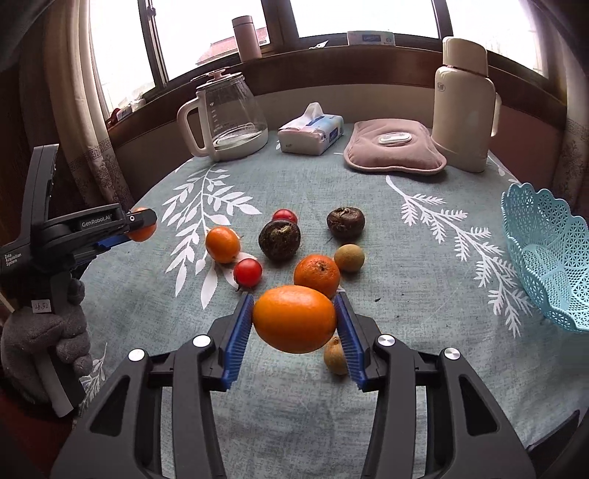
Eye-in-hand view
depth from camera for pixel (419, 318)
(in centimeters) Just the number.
15.7
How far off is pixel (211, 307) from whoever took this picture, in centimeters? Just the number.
20.2
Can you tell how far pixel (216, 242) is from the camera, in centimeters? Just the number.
22.7
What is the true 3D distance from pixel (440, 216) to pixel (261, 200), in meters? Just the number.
0.241
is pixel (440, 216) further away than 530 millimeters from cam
nope
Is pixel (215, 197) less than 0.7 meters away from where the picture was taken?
yep
